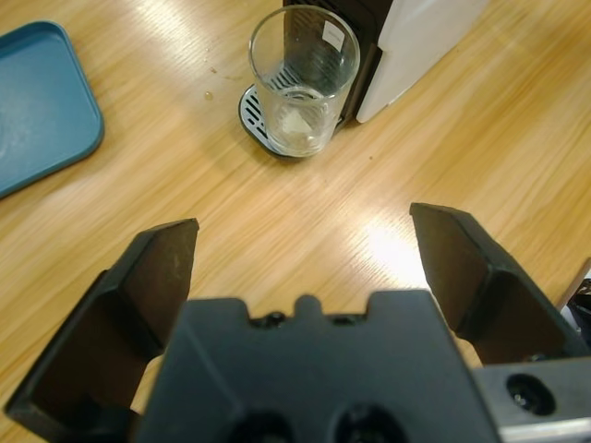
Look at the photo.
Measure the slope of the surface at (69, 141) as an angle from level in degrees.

1

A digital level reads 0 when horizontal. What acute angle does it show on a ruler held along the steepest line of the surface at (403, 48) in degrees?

90

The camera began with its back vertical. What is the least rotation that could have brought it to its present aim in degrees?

77

